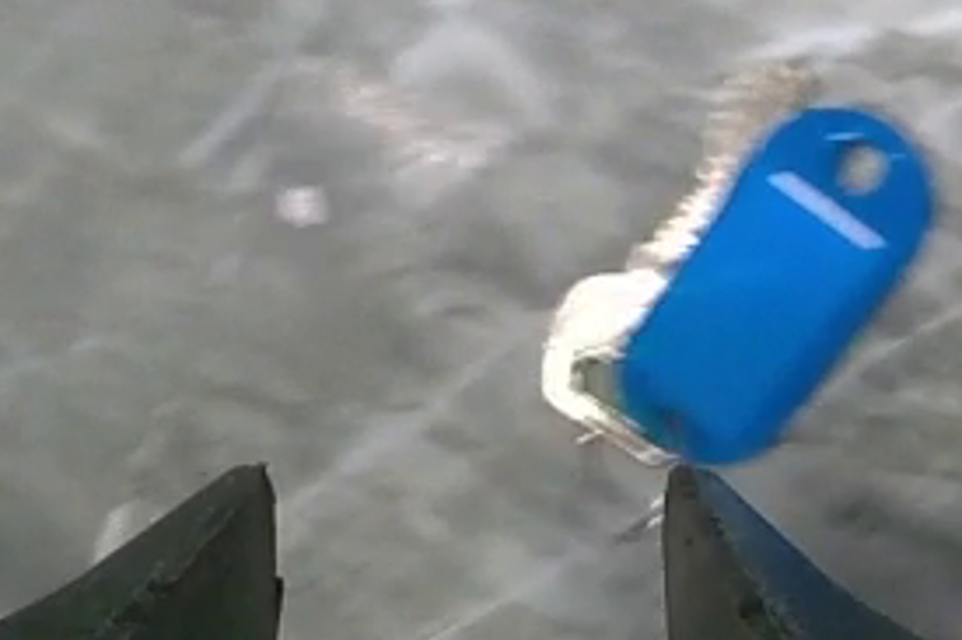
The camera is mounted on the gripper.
1. width of the blue key located at (802, 257)? In mm, please. Reply in plain English.
The physical width of the blue key located at (802, 257) comes out to 22 mm.
2. What's the camera depth reading for the blue key located at (802, 257)? In mm, please. Reply in plain English.
The camera sees the blue key located at (802, 257) at a depth of 162 mm.
3. Roughly how far is the silver key located at (592, 326) from the blue key located at (802, 257) in the actual scene? In mm, please. Reply in plain English.
The 3D distance between the silver key located at (592, 326) and the blue key located at (802, 257) comes to 32 mm.
4. Check the length of the blue key located at (802, 257). In mm, please. Reply in plain English.
The object referred to as the blue key located at (802, 257) is roughly 48 mm long.
